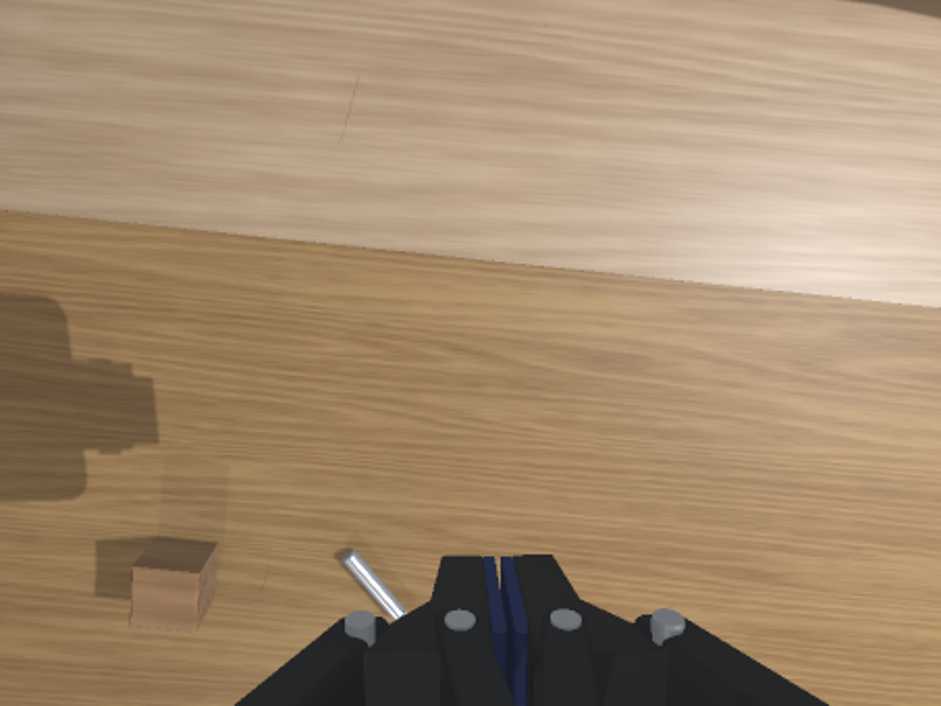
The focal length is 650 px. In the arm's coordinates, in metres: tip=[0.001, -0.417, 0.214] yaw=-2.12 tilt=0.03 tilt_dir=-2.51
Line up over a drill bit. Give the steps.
Drill bit: pixel (374, 584)
Spot straight below the gripper: (457, 415)
Error right in the picture ≈ -0.033 m
Error up in the picture ≈ -0.066 m
Picture right, in the arm's axes = (cos(yaw), sin(yaw)) = (cos(-2.12), sin(-2.12)) = (-0.522, -0.853)
Picture up, in the arm's axes = (-sin(yaw), cos(yaw)) = (0.853, -0.522)
Move = error right × picture right + error up × picture up = -0.033 × (-0.522, -0.853) + (-0.066) × (0.853, -0.522) = (-0.039, 0.063) m
Goal = tip + move = (0.001, -0.417) + (-0.039, 0.063) = (-0.038, -0.354) m
Distance to move = √((-0.039)² + 0.063²) = 0.074 m
Lined up before moving (within 0.02 m)? 0.074 ≥ 0.02, so no
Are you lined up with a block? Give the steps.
Block: pixel (173, 584)
Spot straight below the gripper: (457, 415)
Error right in the picture ≈ -0.104 m
Error up in the picture ≈ -0.053 m
Picture right, in the arm's axes = (cos(yaw), sin(yaw)) = (cos(-2.12), sin(-2.12)) = (-0.522, -0.853)
Picture up, in the arm's axes = (-sin(yaw), cos(yaw)) = (0.853, -0.522)
Move = error right × picture right + error up × picture up = -0.104 × (-0.522, -0.853) + (-0.053) × (0.853, -0.522) = (0.009, 0.116) m
Goal = tip + move = (0.001, -0.417) + (0.009, 0.116) = (0.010, -0.301) m
Distance to move = √(0.009² + 0.116²) = 0.116 m
Lined up (within 0.02 m)? 0.116 ≥ 0.02, so no
